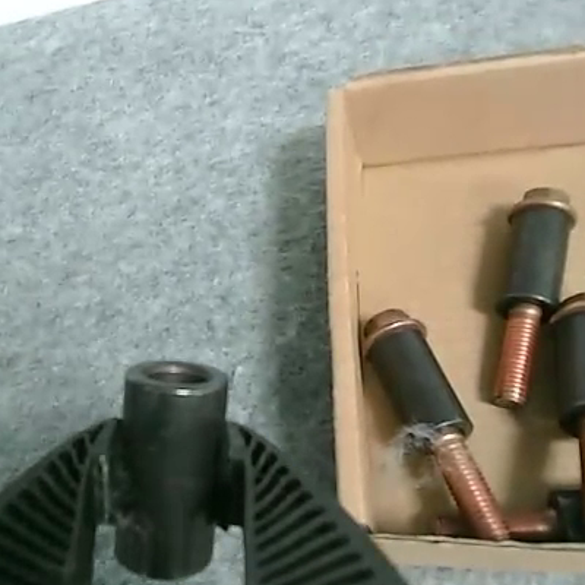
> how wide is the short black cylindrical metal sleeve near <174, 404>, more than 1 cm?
Yes
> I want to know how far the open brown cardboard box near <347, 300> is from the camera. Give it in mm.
About 183 mm
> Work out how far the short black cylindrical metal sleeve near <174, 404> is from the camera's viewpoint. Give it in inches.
About 4.6 in
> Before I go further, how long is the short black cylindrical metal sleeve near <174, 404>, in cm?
About 4.1 cm
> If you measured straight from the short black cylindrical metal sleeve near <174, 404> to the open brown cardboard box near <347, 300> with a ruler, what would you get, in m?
About 0.082 m
